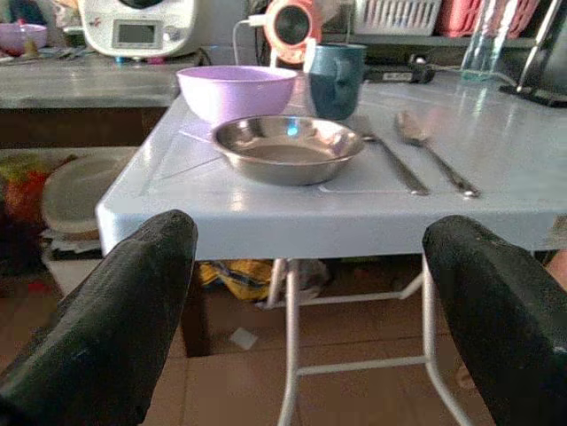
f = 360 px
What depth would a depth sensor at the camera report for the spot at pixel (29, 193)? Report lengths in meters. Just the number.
1.114

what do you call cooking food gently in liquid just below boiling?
simmering

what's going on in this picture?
a gripper with two dark fingers faces a pale folding table that holds a purple bowl, a shiny metal dish, a teal mug and some metal cutlery, with more household stuff in the background.

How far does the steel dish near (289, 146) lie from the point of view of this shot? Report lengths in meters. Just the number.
0.371

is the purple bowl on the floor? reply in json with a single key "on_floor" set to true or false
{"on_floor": false}

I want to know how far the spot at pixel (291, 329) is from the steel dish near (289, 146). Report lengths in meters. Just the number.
0.525

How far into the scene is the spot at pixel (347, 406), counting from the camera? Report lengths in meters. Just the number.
0.850

